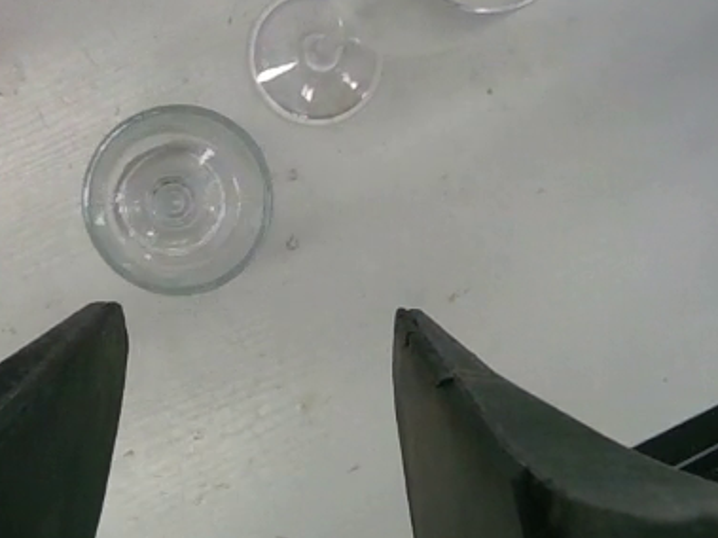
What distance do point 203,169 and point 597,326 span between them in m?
0.26

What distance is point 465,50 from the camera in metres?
0.42

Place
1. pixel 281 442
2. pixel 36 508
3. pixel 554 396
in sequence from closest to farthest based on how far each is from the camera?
pixel 36 508 → pixel 281 442 → pixel 554 396

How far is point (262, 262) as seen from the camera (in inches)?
16.05

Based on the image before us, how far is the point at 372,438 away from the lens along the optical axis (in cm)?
42.9

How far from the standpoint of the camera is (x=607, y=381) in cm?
46.0

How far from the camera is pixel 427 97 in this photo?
422 millimetres

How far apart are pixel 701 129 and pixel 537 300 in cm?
13.3

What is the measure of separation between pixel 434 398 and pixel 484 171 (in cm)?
33.8

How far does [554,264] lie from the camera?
447mm

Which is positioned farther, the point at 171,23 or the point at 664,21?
the point at 664,21

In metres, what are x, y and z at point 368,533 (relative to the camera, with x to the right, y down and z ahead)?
(0.004, 0.136, 0.433)

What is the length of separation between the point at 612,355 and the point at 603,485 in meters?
0.40

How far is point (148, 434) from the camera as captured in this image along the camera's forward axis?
0.40 metres

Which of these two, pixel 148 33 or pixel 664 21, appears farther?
pixel 664 21

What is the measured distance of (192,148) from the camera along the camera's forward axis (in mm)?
284

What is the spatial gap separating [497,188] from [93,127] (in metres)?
0.21

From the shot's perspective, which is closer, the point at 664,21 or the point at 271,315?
the point at 271,315

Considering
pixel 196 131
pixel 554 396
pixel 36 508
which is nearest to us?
pixel 36 508

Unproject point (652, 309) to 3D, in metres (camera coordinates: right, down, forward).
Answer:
(0.159, 0.022, 0.464)

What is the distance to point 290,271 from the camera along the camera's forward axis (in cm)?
41.1

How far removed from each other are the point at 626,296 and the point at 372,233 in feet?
0.48

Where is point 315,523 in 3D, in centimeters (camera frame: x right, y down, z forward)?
(-2.3, 13.0, 42.6)
